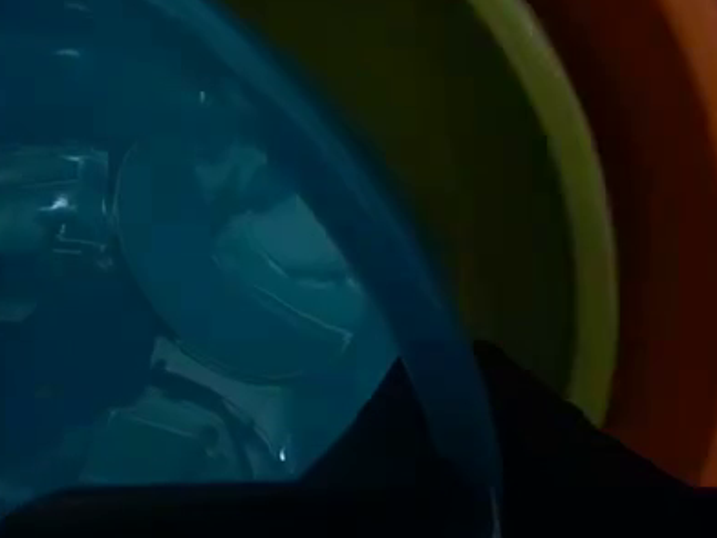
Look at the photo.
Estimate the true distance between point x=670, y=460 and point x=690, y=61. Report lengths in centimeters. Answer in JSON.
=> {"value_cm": 7.6}
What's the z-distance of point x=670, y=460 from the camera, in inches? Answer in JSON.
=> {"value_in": 4.4}
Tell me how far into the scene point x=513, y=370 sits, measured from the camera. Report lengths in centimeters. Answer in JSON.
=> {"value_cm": 8.8}
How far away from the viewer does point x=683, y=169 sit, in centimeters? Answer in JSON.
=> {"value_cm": 10.3}
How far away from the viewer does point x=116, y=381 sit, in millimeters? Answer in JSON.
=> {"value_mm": 158}
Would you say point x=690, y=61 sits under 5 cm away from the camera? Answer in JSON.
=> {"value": false}
